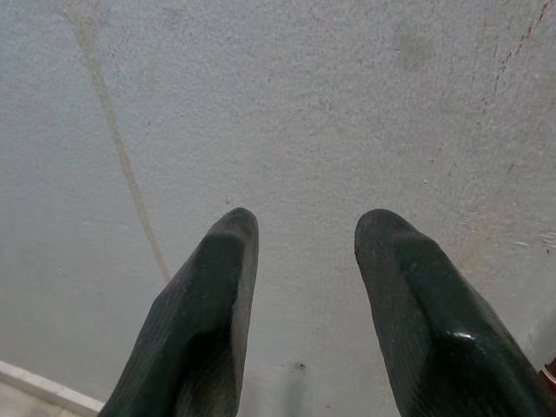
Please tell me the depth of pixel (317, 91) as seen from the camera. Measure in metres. 0.186
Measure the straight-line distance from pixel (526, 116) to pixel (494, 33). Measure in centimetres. 4.2
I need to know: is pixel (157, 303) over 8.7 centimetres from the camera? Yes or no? no
